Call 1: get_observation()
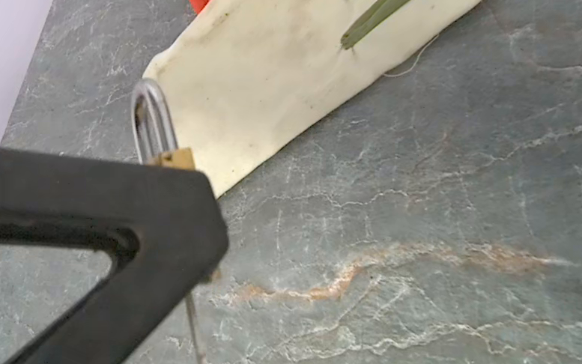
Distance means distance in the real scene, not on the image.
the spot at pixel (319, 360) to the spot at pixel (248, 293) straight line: 5.6 centimeters
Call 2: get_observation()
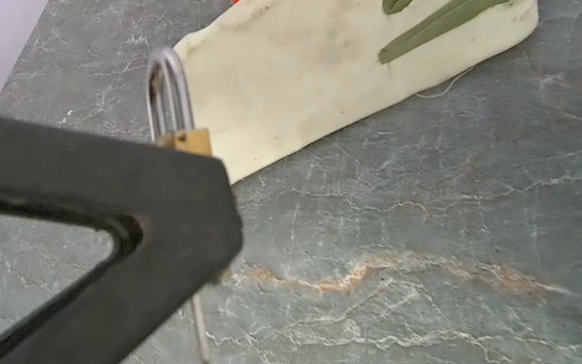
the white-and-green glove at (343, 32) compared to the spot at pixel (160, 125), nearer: The spot at pixel (160, 125)
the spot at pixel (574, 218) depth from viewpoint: 26.3 centimeters
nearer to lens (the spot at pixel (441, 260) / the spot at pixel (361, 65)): The spot at pixel (441, 260)
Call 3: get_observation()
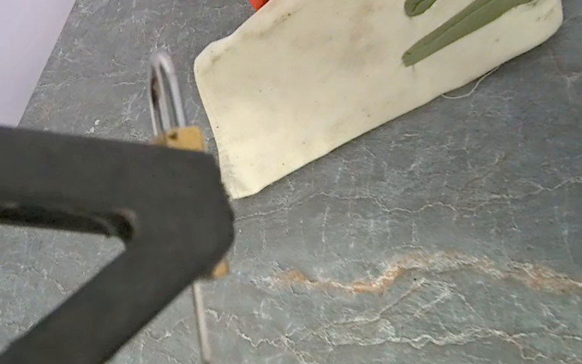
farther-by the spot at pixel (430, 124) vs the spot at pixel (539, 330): 5.5 centimeters
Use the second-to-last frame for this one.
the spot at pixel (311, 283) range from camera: 31.0 centimeters
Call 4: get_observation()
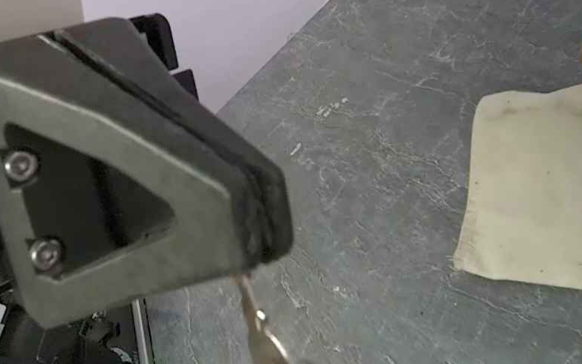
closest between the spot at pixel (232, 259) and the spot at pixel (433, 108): The spot at pixel (232, 259)
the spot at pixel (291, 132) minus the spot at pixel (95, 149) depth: 46.4 centimeters
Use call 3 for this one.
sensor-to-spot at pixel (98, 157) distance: 7.2 centimeters
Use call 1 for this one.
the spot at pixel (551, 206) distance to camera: 23.4 centimeters
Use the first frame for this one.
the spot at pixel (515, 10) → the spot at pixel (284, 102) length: 13.2 centimeters
